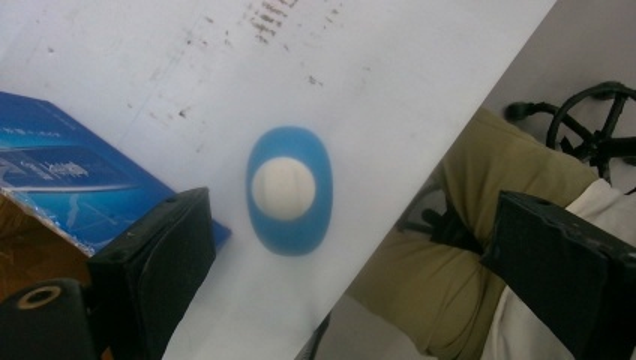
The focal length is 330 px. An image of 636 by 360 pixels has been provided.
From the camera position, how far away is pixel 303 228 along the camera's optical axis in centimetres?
18.7

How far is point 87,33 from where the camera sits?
1.134ft

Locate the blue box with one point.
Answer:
(66, 180)

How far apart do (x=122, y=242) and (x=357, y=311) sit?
3.398 ft

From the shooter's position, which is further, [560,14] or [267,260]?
[560,14]

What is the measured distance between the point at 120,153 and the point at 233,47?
167mm

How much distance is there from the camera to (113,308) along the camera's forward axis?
62 millimetres

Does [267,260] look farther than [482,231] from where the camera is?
No

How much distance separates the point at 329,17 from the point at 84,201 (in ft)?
0.928

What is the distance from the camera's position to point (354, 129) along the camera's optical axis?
0.353 metres

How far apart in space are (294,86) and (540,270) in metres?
0.308

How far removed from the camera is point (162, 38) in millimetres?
346

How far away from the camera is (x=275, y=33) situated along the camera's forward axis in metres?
0.345

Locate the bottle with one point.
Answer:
[300, 225]

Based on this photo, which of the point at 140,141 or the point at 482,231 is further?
the point at 482,231

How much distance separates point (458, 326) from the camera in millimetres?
478

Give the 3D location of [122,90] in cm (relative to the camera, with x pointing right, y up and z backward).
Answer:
(-21.3, 9.7, -35.0)

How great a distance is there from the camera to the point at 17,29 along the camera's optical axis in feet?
1.135

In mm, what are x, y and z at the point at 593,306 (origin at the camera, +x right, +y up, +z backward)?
(54, -25, -64)
